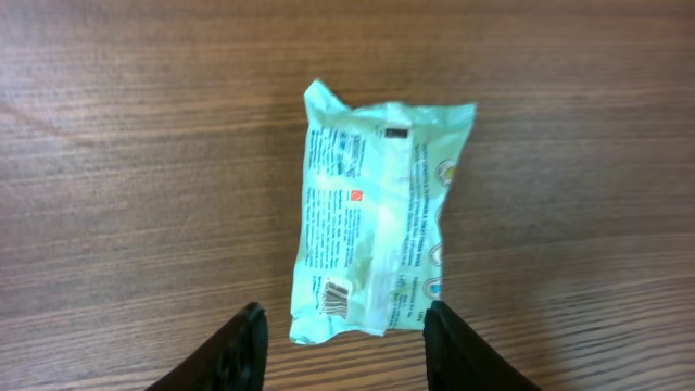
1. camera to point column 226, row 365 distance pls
The depth is 0.066 m.
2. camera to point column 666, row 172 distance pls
The depth is 0.228 m.
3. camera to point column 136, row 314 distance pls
The depth is 0.178 m.
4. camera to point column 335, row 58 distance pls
The depth is 0.177 m.
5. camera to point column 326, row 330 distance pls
The depth is 0.156 m.
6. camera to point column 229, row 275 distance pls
The depth is 0.184 m.
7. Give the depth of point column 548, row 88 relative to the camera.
0.202 m or so.
